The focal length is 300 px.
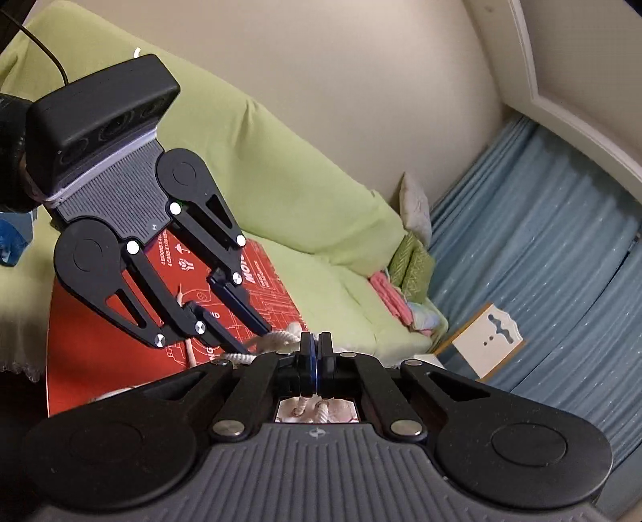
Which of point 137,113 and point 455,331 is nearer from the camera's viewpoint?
point 137,113

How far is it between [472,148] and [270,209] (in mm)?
1963

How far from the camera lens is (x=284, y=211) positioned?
4.242 ft

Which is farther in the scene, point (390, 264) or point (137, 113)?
point (390, 264)

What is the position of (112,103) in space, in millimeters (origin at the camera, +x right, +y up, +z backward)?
(-97, 80, -99)

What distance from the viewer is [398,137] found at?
174.9 centimetres

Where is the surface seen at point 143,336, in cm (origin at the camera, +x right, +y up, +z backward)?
(-8.6, -3.1, -12.6)

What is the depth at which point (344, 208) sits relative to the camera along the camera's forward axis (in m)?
1.49

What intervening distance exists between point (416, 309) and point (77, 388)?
1.91m

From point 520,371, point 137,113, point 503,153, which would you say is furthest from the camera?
point 503,153

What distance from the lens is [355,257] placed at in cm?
178.1

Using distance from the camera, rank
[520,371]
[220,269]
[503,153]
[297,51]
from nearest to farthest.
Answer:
1. [220,269]
2. [297,51]
3. [520,371]
4. [503,153]

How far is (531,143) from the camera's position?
1.94 meters

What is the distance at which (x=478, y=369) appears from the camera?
1621 mm

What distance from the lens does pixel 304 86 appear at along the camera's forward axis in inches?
48.74

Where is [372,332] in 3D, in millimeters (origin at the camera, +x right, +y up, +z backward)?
(260, -282, -1380)

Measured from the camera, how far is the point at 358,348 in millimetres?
1222

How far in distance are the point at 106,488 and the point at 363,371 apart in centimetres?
7.7

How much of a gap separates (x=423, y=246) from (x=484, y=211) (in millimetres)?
732

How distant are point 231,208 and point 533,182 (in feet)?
7.58

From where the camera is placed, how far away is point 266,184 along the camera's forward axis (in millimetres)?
1154

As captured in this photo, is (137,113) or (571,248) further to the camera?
(571,248)

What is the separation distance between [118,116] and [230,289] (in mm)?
118
